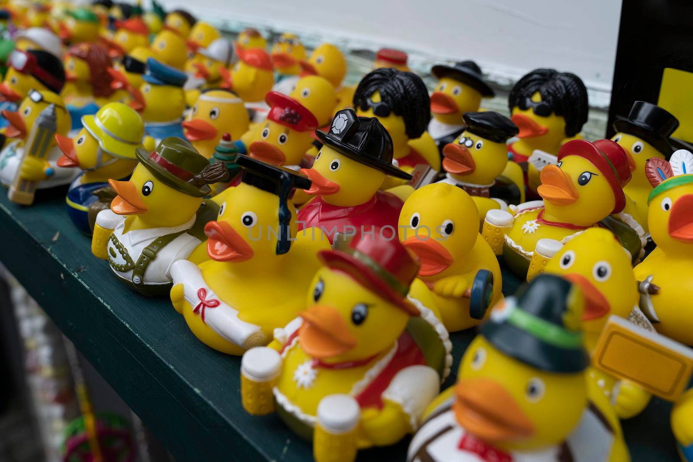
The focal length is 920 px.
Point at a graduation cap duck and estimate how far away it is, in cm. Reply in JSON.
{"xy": [249, 263], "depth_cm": 35.3}
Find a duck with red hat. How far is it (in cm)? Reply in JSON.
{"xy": [568, 205], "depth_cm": 38.2}
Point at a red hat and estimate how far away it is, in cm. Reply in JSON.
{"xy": [377, 265], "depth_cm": 29.0}
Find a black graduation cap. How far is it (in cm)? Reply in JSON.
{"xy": [276, 187], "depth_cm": 34.3}
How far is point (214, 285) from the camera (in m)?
0.359
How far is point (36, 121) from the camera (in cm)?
46.9
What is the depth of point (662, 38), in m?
0.437
